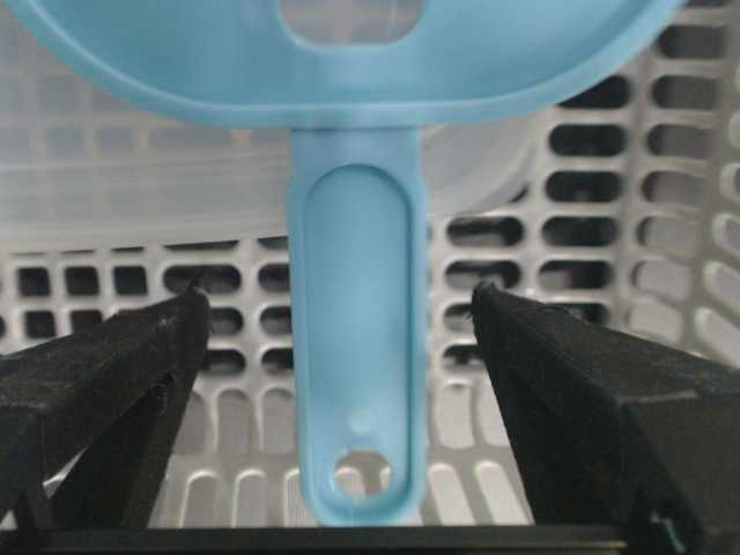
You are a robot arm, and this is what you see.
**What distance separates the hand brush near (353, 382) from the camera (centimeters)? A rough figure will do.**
14 cm, roughly.

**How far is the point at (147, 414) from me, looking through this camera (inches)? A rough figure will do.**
Somewhere near 5 in.

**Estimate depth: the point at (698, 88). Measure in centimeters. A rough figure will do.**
The depth is 20 cm.

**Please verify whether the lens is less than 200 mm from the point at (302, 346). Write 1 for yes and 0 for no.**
1

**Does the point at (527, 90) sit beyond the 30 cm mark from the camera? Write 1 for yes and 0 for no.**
0

